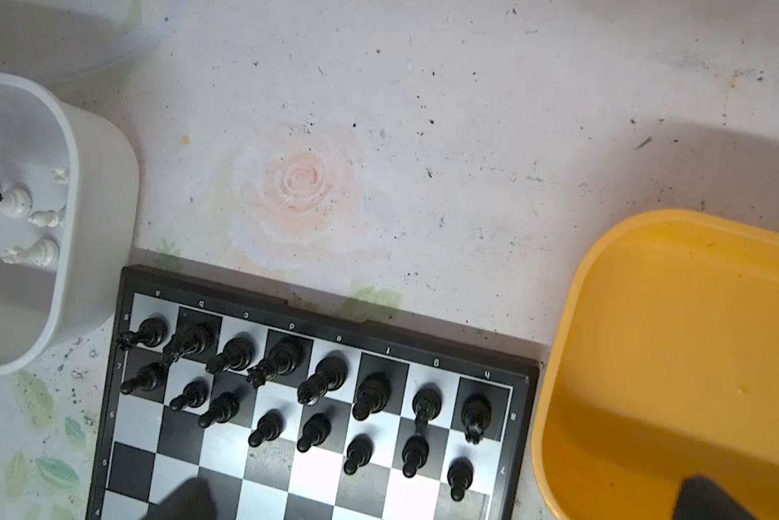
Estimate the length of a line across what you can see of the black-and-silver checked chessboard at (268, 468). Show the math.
Physical size ≈ 27.9 cm
Endpoints: (99, 434), (508, 518)
Size in pixels = √((508 − 99)² + (518 − 434)²) = 418 px
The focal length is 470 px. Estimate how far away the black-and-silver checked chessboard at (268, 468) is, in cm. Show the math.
Depth = focal length × physical size ÷ size in pixels = 470 × 27.9 ÷ 418 = 31.4 cm
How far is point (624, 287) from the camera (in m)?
0.289
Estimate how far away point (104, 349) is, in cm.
33.8
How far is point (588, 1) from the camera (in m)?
0.293
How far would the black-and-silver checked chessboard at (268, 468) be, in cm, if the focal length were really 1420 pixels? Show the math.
Depth = focal length × physical size ÷ size in pixels = 1420 × 27.9 ÷ 418 = 94.8 cm
